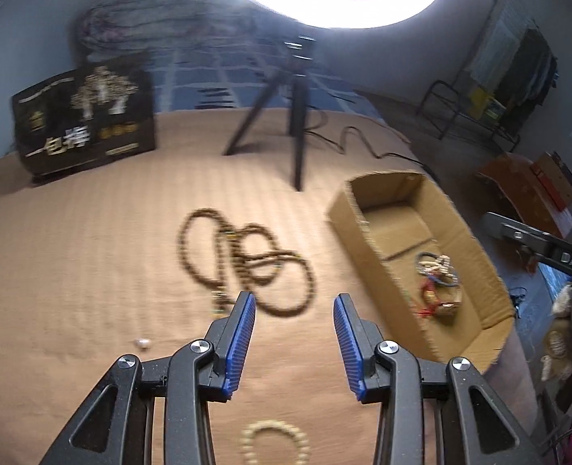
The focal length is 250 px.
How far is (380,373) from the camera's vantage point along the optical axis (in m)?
0.065

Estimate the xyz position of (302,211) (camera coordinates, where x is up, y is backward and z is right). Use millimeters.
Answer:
(26, -318, 21)

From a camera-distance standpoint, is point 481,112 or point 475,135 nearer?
point 481,112

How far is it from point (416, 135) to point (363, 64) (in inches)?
24.93

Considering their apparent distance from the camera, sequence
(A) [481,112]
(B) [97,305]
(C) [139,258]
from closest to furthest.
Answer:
1. (B) [97,305]
2. (C) [139,258]
3. (A) [481,112]

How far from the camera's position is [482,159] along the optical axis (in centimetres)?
156.5

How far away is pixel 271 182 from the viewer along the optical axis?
13.29 inches

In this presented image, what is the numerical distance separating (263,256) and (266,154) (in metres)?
0.184

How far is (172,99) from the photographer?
44.8 cm

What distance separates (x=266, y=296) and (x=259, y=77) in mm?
612

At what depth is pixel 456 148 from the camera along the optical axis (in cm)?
146.1

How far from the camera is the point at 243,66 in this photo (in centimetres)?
63.6

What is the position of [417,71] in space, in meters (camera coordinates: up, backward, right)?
(1.275, -1.473, 1.020)

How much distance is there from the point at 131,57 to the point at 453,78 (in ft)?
7.821

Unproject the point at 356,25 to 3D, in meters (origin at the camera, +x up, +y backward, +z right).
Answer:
(0.235, -0.203, 0.077)

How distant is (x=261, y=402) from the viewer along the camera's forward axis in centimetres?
18.0

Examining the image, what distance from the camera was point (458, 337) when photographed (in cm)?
24.3

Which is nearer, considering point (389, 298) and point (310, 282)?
point (389, 298)

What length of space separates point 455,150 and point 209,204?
6.011 ft

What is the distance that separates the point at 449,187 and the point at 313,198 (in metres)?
1.138

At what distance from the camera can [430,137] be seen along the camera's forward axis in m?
1.412

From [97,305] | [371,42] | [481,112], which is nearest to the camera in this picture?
[97,305]
